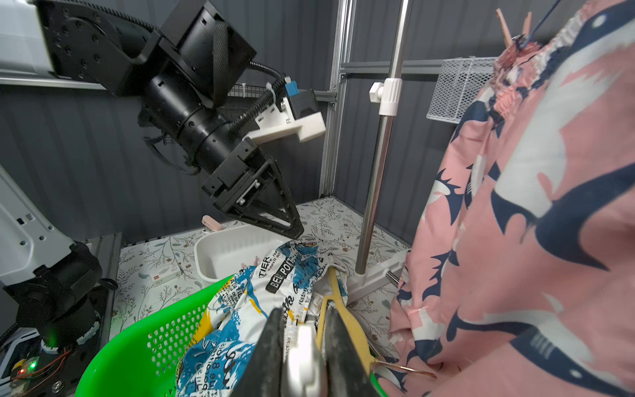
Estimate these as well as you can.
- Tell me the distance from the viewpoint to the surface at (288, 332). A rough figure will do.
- 28 cm
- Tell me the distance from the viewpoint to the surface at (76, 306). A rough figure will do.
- 35 cm
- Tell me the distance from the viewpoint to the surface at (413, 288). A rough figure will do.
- 34 cm
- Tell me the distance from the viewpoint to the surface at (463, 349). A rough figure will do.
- 19 cm
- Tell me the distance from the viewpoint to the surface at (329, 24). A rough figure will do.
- 76 cm
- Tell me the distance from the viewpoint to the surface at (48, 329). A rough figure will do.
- 33 cm
